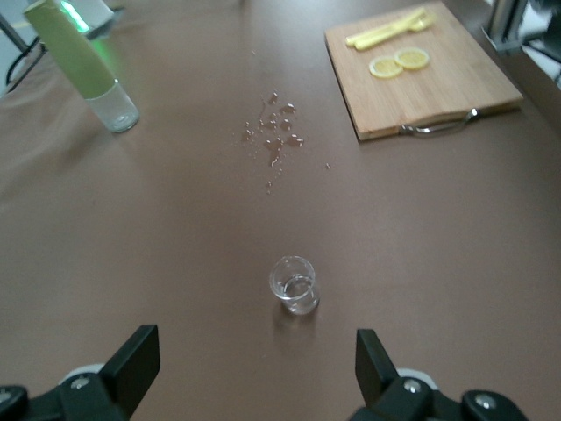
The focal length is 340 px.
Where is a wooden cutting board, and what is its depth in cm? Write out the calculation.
Location: (460, 81)
Edge pixels: (341, 89), (484, 51)
Size in the image = √((484 − 341)² + (89 − 51)²) = 148 px
Actual size ≈ 24.2 cm
Distance = focal length × actual size / size in the image = 340 × 24.2 / 148 = 55.6 cm
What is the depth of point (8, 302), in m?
0.49
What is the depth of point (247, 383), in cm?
35.9
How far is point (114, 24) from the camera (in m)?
1.02
